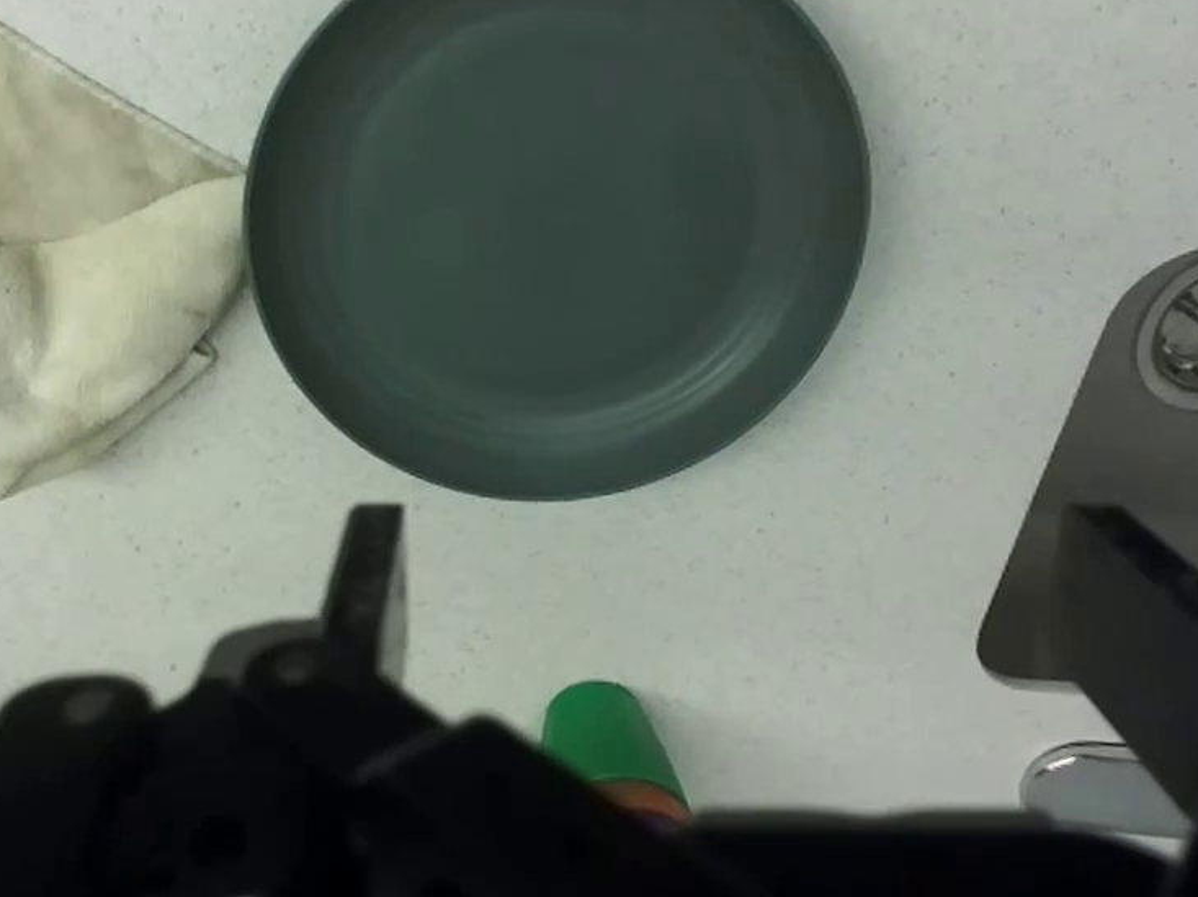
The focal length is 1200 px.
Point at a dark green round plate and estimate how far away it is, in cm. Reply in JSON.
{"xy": [561, 172], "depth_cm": 49.8}
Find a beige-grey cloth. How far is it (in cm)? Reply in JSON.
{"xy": [23, 327], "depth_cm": 48.6}
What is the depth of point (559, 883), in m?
0.08
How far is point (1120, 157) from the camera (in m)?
0.52
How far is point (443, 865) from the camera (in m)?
0.09
